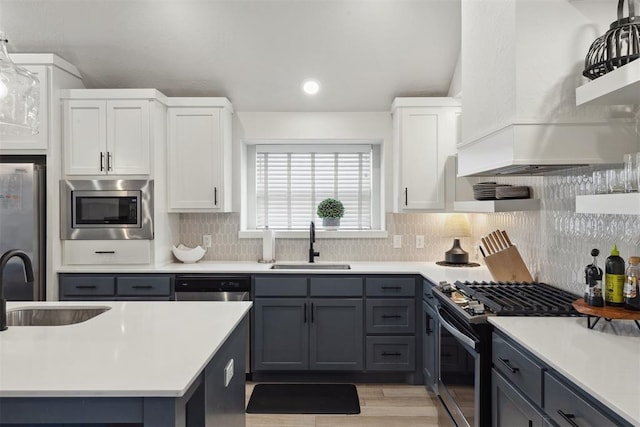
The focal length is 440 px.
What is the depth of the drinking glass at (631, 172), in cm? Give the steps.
Opposite edges: (631, 153), (631, 192)
True size ≈ 14.2 cm
Size in pixels = 192 − 153 = 39 px
Distance = focal length × true size ÷ size in pixels = 440 × 14.2 ÷ 39 = 160.2 cm
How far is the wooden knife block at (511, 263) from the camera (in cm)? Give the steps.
Opposite edges: (511, 246), (529, 282)
True size ≈ 26.6 cm
Size in pixels = √((529 − 511)² + (282 − 246)²) = 40 px
Distance = focal length × true size ÷ size in pixels = 440 × 26.6 ÷ 40 = 292.6 cm
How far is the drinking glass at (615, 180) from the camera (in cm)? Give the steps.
Opposite edges: (615, 169), (615, 192)
True size ≈ 11.2 cm
Size in pixels = 192 − 169 = 23 px
Distance = focal length × true size ÷ size in pixels = 440 × 11.2 ÷ 23 = 214.3 cm
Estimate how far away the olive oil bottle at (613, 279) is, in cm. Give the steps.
Opposite edges: (615, 244), (612, 306)
True size ≈ 24.6 cm
Size in pixels = √((615 − 612)² + (306 − 244)²) = 62 px
Distance = focal length × true size ÷ size in pixels = 440 × 24.6 ÷ 62 = 174.6 cm
